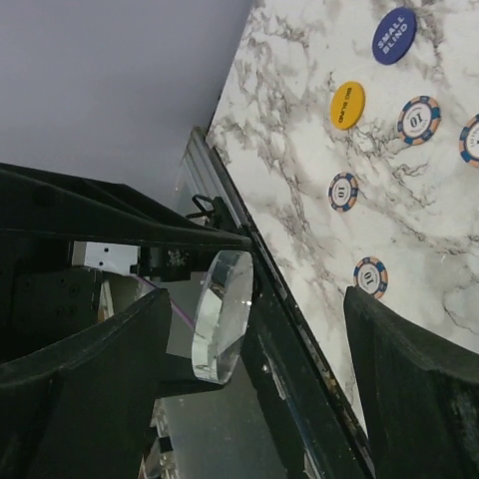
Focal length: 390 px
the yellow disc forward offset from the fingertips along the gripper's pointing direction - 28 centimetres
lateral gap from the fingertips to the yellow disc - 8 centimetres to the right
